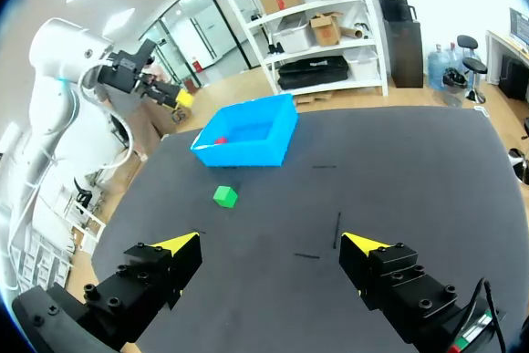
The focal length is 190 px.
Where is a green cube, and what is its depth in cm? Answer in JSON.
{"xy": [225, 196], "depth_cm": 35.0}
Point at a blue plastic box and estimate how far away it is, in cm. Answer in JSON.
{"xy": [257, 128], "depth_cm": 50.7}
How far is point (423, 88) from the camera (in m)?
1.391
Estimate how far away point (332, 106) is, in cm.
168.8
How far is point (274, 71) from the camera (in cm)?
185.8
